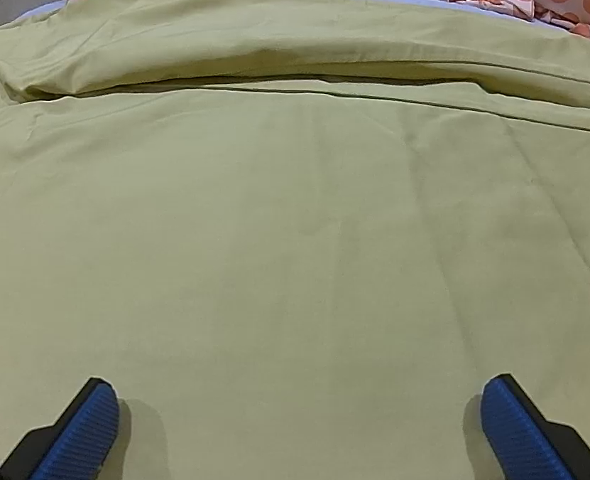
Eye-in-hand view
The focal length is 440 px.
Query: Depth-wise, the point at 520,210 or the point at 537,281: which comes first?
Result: point at 537,281
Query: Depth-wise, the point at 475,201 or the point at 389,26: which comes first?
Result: point at 475,201
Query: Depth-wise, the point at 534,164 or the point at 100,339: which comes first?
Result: point at 100,339
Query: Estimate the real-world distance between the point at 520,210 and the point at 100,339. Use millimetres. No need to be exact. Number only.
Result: 164
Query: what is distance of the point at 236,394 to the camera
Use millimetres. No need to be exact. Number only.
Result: 114
